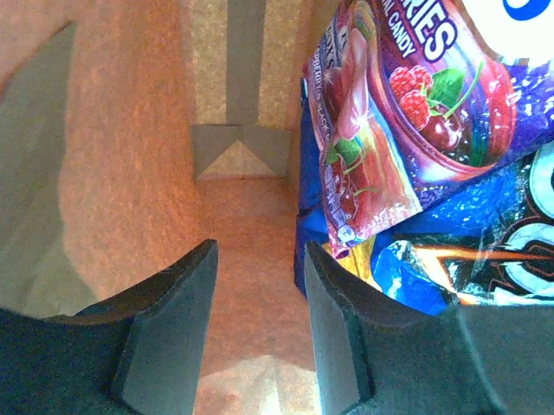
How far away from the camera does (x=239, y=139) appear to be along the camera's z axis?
363 mm

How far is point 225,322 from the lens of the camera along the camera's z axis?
0.880 feet

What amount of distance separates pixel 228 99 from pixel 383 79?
0.230m

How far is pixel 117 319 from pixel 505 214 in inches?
4.34

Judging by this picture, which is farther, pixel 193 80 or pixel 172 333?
pixel 193 80

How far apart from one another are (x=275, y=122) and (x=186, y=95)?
0.095 metres

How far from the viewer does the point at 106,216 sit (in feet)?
0.583

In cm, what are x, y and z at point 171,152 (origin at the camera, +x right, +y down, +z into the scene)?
(-9.0, -4.6, 29.3)

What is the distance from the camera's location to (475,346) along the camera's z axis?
32 millimetres

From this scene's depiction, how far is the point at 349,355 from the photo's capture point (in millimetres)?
67

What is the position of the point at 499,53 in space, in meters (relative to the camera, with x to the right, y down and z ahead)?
(0.058, -0.039, 0.086)

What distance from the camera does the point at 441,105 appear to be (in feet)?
0.333

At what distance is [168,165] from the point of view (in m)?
0.287

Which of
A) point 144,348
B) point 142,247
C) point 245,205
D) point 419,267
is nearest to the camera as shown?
point 144,348

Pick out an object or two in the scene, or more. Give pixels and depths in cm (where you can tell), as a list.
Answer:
- blue chip bag [485,260]
- purple candy packet [407,113]: 11.4 cm

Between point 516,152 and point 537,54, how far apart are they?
2.4cm

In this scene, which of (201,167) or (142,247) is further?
(201,167)

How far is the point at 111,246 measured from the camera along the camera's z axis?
183 millimetres
